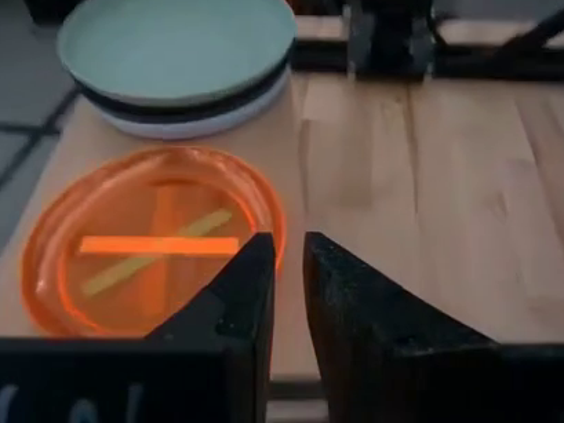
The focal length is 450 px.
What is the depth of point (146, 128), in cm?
33.8
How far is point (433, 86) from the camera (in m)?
0.635
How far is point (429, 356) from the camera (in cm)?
4.9
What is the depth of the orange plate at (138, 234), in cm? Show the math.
Actual size ≈ 15.6 cm
Edges: (24, 299), (265, 180)
Size in the image = √((265 - 24)² + (299 - 180)²) = 269 px
Distance = focal length · actual size / size in the image = 450 · 15.6 / 269 = 26.1 cm
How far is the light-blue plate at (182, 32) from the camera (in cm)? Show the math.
Actual size ≈ 19.3 cm
Edges: (58, 38), (294, 38)
Size in the image = 294 - 58 = 236 px
Distance = focal length · actual size / size in the image = 450 · 19.3 / 236 = 36.8 cm
